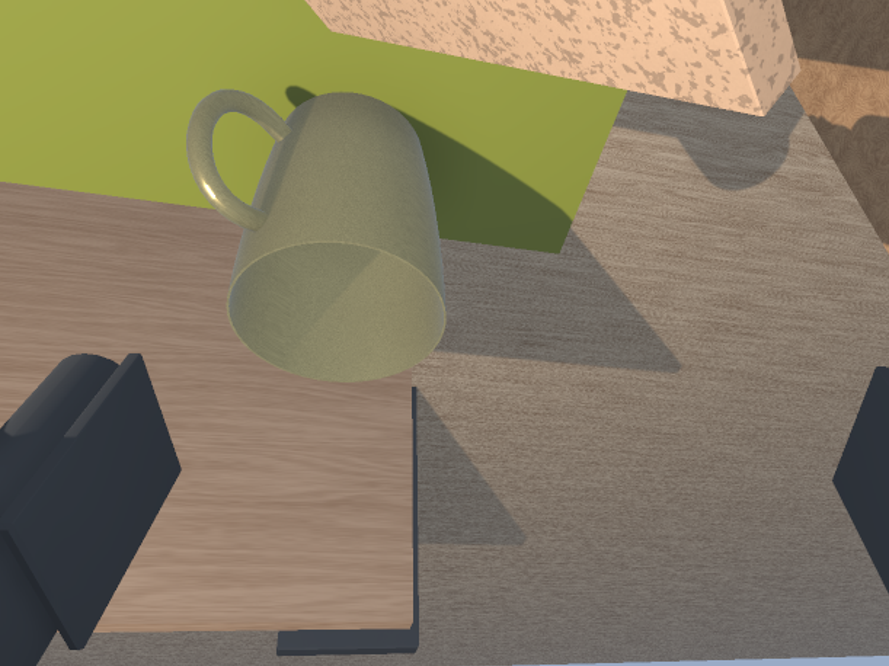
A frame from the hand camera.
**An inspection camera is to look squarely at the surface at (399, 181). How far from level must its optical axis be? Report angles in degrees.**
approximately 4°

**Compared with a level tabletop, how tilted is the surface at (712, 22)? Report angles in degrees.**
approximately 53°

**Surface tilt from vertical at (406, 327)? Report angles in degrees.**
approximately 2°

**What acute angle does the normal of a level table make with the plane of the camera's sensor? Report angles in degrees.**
approximately 40°

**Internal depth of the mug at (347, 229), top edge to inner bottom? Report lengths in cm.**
approximately 11.4 cm

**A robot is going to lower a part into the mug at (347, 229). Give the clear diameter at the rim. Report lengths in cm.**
approximately 9.6 cm

